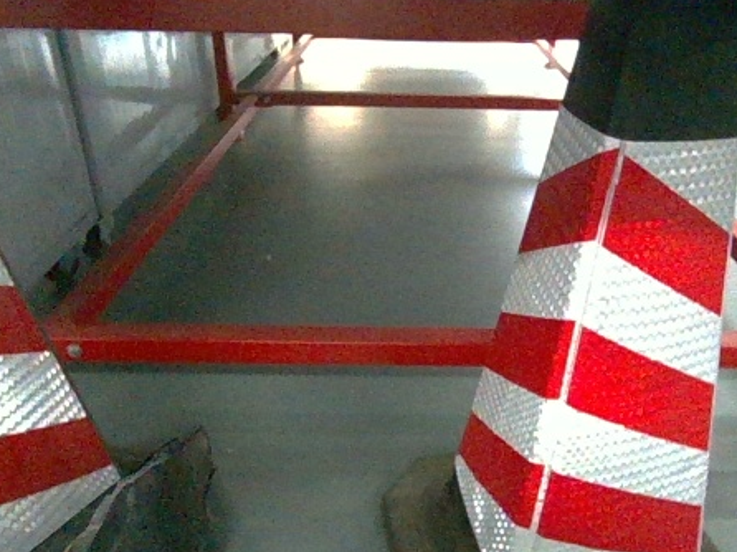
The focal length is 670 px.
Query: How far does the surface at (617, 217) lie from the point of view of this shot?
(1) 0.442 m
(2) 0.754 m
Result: (1) 0.442 m
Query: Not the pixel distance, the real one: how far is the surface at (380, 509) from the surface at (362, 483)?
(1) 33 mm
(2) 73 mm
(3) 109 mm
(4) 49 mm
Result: (4) 49 mm
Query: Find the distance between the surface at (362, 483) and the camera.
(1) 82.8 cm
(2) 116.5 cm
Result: (1) 82.8 cm
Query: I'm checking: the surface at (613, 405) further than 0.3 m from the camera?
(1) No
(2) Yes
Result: (2) Yes
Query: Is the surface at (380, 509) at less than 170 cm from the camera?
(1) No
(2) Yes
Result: (2) Yes
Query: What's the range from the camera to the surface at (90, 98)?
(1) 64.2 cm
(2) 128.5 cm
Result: (2) 128.5 cm
